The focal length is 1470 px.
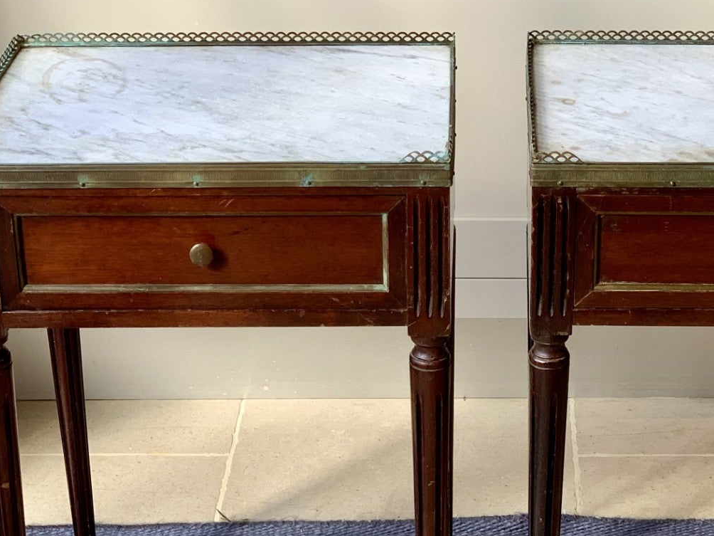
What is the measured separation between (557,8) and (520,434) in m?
0.65

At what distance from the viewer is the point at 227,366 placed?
93.2 inches

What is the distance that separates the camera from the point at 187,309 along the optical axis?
1444 millimetres

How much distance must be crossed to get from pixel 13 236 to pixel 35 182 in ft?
0.21

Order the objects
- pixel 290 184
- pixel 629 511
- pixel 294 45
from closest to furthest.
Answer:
pixel 290 184, pixel 294 45, pixel 629 511

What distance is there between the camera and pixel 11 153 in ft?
4.65

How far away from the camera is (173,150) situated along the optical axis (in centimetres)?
142

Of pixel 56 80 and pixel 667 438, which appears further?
pixel 667 438

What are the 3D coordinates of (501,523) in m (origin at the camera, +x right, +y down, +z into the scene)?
(0.20, 0.35, 2.03)

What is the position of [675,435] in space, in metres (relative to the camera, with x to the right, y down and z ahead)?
(0.49, 0.26, 2.23)

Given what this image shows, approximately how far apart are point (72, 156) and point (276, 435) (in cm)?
95

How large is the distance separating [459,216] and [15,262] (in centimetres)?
86

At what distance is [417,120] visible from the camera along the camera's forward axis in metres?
1.46

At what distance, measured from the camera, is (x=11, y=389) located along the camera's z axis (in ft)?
4.96

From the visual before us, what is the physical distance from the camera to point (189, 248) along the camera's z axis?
1419 mm

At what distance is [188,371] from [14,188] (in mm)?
1005

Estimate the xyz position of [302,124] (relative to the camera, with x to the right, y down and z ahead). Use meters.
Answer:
(-0.05, -0.14, 1.46)

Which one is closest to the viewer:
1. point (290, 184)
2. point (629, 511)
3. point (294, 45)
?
point (290, 184)

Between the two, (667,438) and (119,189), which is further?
(667,438)

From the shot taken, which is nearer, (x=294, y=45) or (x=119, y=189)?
(x=119, y=189)

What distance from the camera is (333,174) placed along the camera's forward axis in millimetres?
1364

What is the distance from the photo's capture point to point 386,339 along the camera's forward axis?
7.62 feet

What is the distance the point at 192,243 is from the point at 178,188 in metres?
0.06
